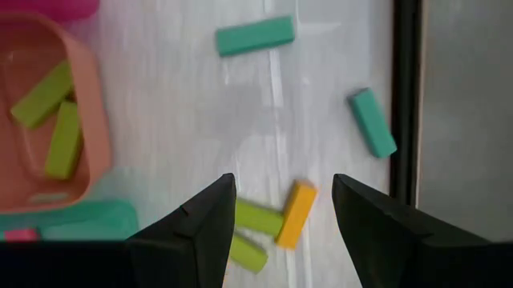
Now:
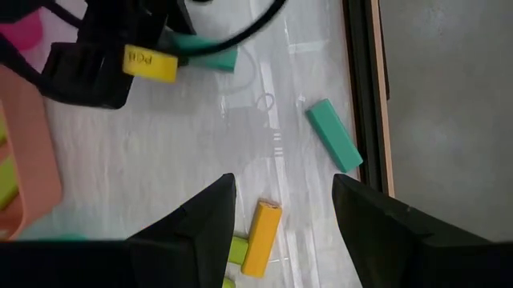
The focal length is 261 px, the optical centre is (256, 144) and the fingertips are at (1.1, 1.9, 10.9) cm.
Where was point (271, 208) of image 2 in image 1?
[307, 187]
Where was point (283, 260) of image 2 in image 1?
[312, 235]
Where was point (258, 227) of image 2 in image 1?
[294, 203]
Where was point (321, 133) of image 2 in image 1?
[360, 120]
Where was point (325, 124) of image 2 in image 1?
[366, 112]
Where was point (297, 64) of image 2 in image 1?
[344, 51]
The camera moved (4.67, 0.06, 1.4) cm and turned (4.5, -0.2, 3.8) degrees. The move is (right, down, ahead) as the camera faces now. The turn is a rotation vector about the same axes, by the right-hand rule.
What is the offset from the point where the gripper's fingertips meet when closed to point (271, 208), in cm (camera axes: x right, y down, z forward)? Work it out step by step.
Same point in image 1: (307, 187)
Lens distortion: small
With the camera's turn undone = (307, 187) rotated by (-4.5, 0.2, -3.8) degrees = (312, 205)
Parallax in x = 312 - 271 = 41 px
Pixels from centre = 312 - 256 = 56 px
Depth = (focal length × move right - pixels from centre × move ahead) / parallax = (261 × 4.67 - 56 × 1.4) / 41 = (1218.87 - 78.4) / 41 = 1140.47 / 41 = 27.8 cm
Right of the camera = (x - centre x) × depth / focal length = (271 - 256) × 27.8 / 261 = 1.6 cm
Down from the camera = (y - centre y) × depth / focal length = (208 - 144) × 27.8 / 261 = 6.8 cm
From the fingertips = (right, down, depth) - fingertips = (1.6, 6.8, 27.8) - (1.1, 1.9, 10.9) = (0.5, 4.9, 16.9) cm
Is that point where the fingertips would close? no
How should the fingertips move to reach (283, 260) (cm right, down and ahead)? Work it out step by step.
Same point in image 1: (312, 235)
Lens distortion: small
With the camera's turn undone = (312, 235) rotated by (-4.5, 0.2, -3.8) degrees = (321, 255)
Parallax in x = 321 - 283 = 38 px
Pixels from centre = 321 - 256 = 65 px
Depth = (focal length × move right - pixels from centre × move ahead) / parallax = (261 × 4.67 - 65 × 1.4) / 38 = (1218.87 - 91) / 38 = 1127.87 / 38 = 29.7 cm
Right of the camera = (x - centre x) × depth / focal length = (283 - 256) × 29.7 / 261 = 3.1 cm
Down from the camera = (y - centre y) × depth / focal length = (260 - 144) × 29.7 / 261 = 13.2 cm
From the fingertips = (right, down, depth) - fingertips = (3.1, 13.2, 29.7) - (1.1, 1.9, 10.9) = (2.0, 11.3, 18.8) cm
Is that point where the fingertips would close? no
